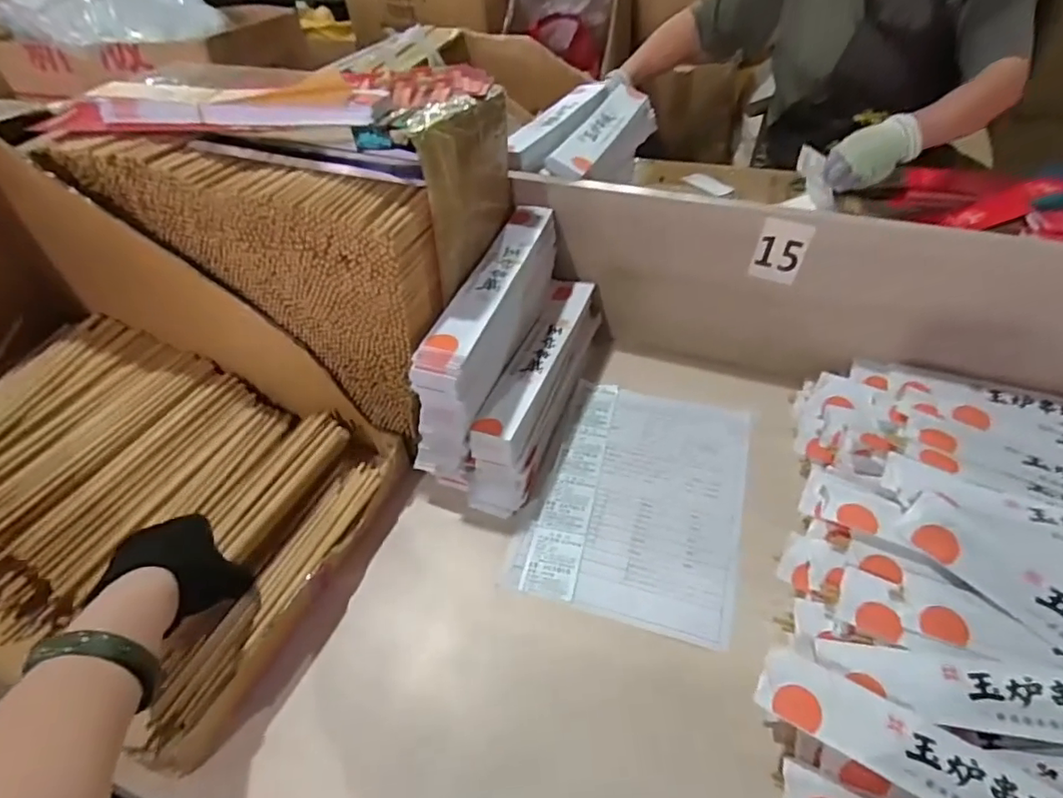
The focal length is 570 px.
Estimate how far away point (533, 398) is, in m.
0.616
